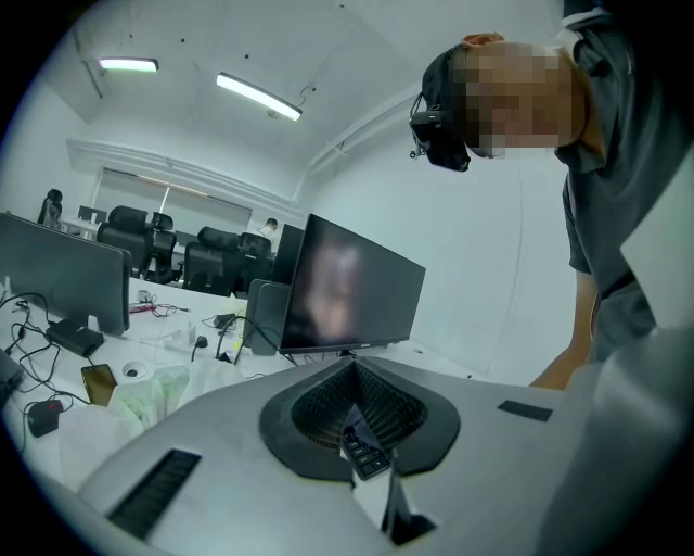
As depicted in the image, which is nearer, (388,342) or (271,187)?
(388,342)

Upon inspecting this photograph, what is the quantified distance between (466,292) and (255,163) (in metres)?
3.272

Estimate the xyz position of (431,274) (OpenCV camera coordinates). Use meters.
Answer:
(0.579, -0.028, 1.108)

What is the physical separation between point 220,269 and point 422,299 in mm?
1692

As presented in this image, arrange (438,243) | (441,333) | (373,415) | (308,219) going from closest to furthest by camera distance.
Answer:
(373,415), (308,219), (441,333), (438,243)

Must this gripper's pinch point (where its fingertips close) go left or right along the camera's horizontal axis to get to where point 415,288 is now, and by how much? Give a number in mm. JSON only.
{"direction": "right", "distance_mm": 290}

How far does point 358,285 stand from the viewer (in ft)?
1.654

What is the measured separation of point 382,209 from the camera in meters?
1.613

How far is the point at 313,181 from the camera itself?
2.866m

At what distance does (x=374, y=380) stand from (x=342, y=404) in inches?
1.13

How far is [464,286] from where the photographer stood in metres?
0.912

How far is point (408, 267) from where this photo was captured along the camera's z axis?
2.135 ft

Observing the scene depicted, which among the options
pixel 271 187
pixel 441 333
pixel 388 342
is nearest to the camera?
pixel 388 342

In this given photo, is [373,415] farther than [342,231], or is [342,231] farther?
[342,231]

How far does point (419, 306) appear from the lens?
44.31 inches

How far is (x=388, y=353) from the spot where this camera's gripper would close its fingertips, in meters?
0.801

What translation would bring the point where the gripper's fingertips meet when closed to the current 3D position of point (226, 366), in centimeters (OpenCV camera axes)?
(-24.5, 11.5, 13.5)

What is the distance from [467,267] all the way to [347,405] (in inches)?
44.28

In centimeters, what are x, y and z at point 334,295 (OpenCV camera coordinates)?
(-4.5, 5.0, 45.7)

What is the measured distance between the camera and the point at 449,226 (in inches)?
41.54

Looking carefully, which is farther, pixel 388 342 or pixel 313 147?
pixel 313 147

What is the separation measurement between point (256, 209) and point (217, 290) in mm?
2114

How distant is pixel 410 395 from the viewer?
0.062 metres

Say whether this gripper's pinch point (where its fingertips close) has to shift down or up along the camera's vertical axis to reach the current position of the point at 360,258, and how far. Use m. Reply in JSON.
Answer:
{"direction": "up", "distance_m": 0.111}

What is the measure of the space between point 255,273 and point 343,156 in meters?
2.434

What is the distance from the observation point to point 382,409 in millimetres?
75

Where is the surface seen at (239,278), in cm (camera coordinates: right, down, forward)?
(-102.8, 0.4, 134.0)
